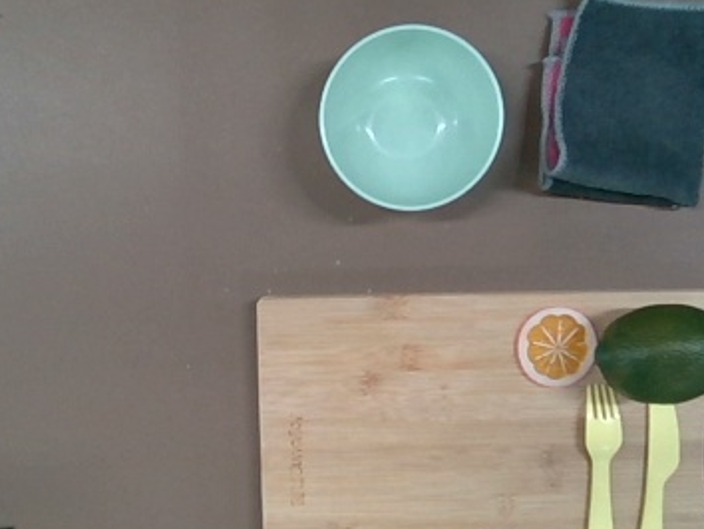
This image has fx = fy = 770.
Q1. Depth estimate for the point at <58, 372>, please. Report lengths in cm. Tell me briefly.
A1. Roughly 56.9 centimeters.

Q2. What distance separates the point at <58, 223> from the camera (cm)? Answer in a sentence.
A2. The depth is 55.9 centimeters.

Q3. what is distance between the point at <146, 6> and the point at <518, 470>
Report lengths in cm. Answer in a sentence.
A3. It comes to 43.2 centimeters.

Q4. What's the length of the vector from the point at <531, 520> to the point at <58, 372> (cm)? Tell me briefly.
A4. About 37.0 centimeters apart.

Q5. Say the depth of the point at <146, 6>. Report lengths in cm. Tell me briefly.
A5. Estimated at 54.7 centimeters.

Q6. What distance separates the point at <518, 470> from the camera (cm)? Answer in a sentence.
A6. I'd estimate 56.9 centimeters.

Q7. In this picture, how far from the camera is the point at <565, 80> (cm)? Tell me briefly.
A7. Depth: 54.0 centimeters.

